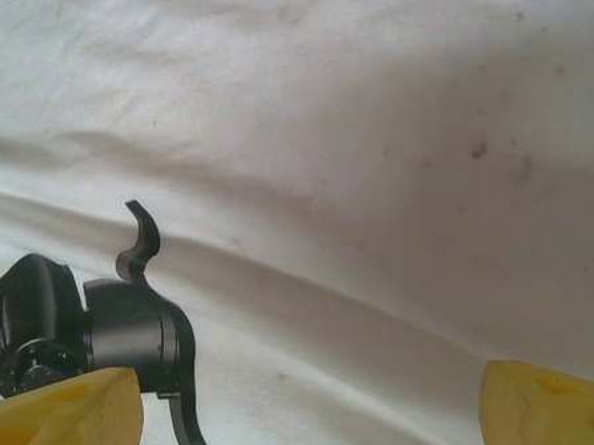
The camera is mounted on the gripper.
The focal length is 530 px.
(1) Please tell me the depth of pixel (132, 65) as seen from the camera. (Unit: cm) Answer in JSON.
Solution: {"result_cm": 18.9}
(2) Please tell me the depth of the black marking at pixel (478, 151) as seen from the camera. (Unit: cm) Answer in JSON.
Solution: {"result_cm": 13.0}
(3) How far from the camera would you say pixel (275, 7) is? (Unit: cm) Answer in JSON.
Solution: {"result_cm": 16.4}
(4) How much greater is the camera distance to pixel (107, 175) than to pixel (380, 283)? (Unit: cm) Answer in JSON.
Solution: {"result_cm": 4.9}
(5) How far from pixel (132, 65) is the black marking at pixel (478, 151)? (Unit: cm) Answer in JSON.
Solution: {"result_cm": 12.7}
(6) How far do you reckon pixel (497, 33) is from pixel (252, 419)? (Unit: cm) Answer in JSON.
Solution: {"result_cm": 12.2}
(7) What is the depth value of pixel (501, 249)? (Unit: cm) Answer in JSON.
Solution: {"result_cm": 12.5}
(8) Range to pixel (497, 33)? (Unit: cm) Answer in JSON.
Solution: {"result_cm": 13.2}
